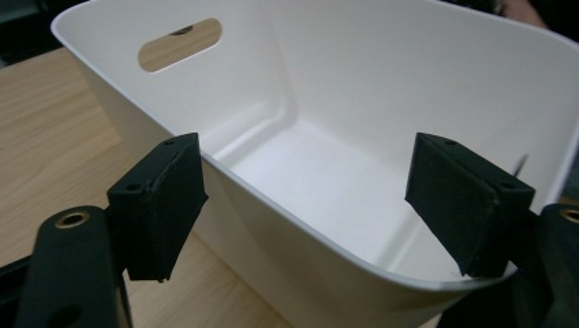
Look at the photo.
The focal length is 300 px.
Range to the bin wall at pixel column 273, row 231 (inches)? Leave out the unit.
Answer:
4.1
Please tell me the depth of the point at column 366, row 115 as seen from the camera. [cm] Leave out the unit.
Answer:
29.1
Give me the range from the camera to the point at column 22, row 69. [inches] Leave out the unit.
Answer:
16.3
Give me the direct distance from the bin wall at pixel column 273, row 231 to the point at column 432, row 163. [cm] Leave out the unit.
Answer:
5.7
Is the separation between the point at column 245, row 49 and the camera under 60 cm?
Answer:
Yep
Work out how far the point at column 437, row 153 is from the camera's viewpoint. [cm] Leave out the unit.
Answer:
8.9
